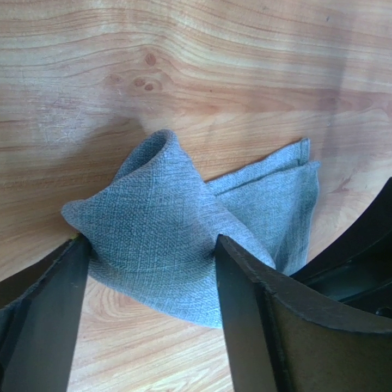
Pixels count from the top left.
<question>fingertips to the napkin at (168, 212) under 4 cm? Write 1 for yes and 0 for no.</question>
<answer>1</answer>
